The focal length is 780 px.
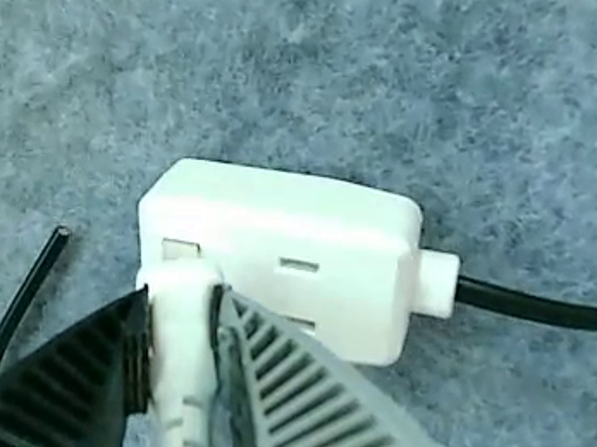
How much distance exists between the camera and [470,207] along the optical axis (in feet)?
0.510

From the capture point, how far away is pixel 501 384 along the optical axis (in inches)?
6.38

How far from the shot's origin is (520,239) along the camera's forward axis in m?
0.156

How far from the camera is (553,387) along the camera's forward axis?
0.161 m

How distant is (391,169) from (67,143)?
6.9 cm

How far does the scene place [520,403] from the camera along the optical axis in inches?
6.40

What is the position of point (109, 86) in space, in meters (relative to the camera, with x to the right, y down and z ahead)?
(-0.039, -0.029, 0.158)

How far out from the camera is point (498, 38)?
14.6 centimetres

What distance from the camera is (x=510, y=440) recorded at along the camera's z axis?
165mm

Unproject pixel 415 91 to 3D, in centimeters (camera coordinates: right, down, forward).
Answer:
(2.2, -2.5, 15.1)

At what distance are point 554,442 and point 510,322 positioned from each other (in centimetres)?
2.7

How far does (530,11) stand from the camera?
0.144 meters

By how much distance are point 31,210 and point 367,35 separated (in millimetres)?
82
